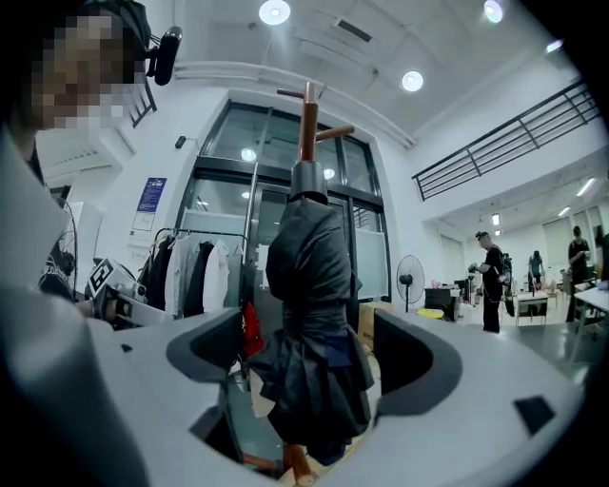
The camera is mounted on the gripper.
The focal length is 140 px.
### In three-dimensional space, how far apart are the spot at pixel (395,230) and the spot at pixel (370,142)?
2.45 metres.

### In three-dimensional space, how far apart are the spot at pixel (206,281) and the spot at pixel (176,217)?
1.06 metres.

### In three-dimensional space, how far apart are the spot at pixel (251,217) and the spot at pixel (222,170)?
0.82 metres.

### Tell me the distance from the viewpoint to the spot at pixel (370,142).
3.11 metres.

